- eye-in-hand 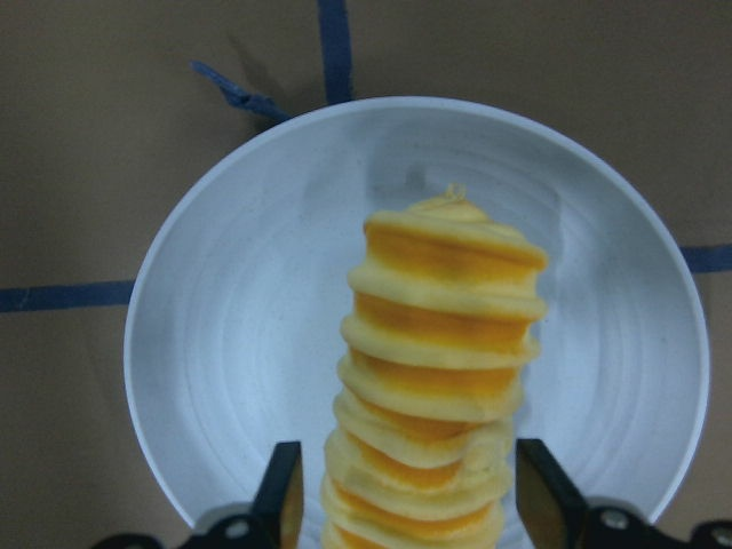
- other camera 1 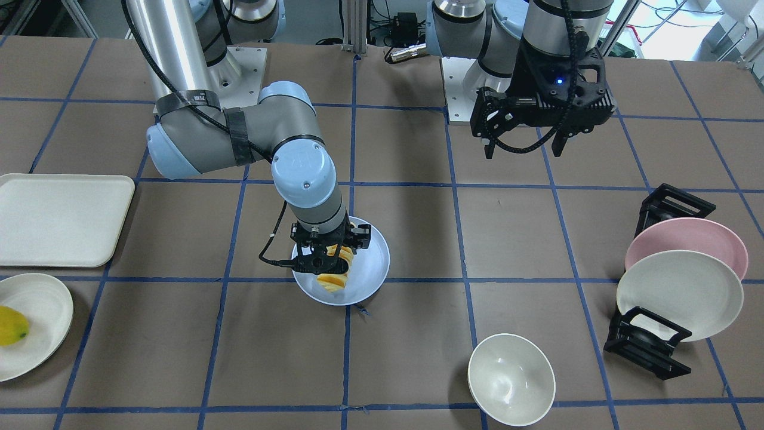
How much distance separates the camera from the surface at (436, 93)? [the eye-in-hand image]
roughly 18 centimetres
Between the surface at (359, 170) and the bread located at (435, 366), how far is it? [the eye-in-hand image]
roughly 7 centimetres
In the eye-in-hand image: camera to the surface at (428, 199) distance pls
roughly 18 centimetres
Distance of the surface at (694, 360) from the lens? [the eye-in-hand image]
roughly 17 centimetres
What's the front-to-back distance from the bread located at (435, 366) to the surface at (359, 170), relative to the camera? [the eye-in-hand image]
roughly 3 centimetres
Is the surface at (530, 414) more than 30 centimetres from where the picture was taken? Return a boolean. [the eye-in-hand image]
false
